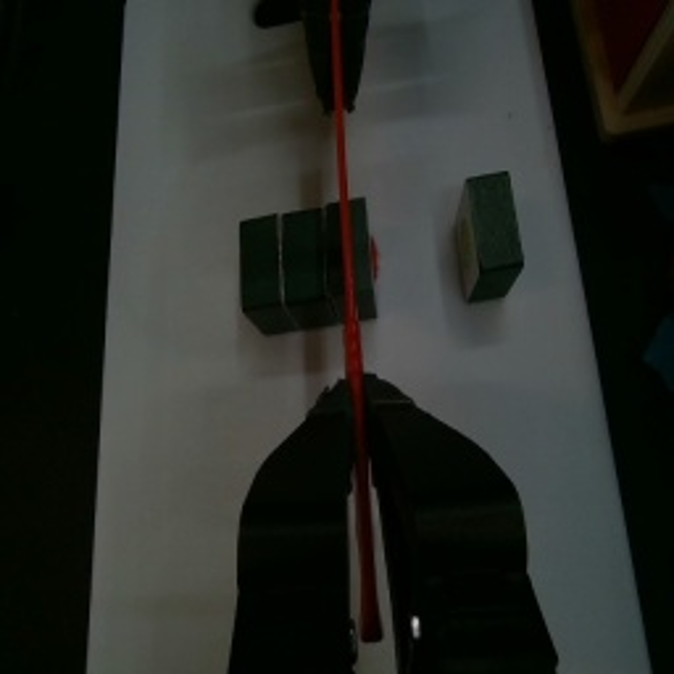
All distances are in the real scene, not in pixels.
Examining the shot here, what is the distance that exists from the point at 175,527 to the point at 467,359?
0.536 feet

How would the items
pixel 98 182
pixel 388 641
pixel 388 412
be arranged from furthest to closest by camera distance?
pixel 98 182 > pixel 388 641 > pixel 388 412

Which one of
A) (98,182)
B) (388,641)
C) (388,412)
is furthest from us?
(98,182)

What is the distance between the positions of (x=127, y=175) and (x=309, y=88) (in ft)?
0.398

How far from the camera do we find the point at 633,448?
187 millimetres

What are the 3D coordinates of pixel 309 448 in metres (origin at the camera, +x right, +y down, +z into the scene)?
(-0.007, 0.018, 0.090)

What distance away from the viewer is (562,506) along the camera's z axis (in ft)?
0.617

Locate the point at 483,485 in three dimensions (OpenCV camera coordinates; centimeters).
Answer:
(2.6, 2.0, 7.5)

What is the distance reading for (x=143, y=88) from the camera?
0.890 ft

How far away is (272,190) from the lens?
24.2 centimetres

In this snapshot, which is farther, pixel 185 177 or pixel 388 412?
pixel 185 177

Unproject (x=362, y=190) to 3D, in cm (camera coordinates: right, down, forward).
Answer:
(1.2, -6.1, 22.8)

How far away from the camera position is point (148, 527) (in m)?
0.214

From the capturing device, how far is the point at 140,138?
263mm

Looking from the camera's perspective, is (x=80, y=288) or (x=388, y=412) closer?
(x=388, y=412)

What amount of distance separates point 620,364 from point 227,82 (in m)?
0.253

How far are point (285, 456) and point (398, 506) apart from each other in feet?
0.082

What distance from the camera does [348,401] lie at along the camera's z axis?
4.48 inches

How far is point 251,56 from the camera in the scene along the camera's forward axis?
262 mm

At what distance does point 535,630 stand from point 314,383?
0.158 meters

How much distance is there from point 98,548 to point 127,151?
0.179 m

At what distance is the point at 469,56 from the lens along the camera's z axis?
9.31 inches
